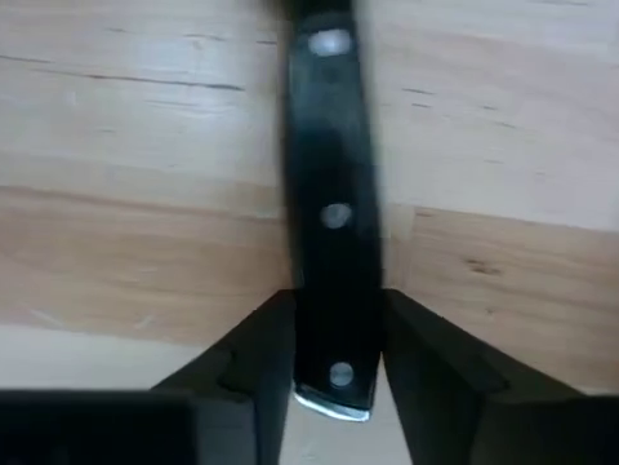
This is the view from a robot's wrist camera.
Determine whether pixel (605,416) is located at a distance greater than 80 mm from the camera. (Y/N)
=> N
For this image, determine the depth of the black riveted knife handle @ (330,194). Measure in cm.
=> approx. 9.5 cm
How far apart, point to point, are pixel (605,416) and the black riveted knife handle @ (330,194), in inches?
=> approx. 2.6 in
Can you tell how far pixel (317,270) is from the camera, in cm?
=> approx. 9.6 cm
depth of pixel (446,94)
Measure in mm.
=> approx. 104 mm
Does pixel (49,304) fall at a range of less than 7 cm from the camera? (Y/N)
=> N
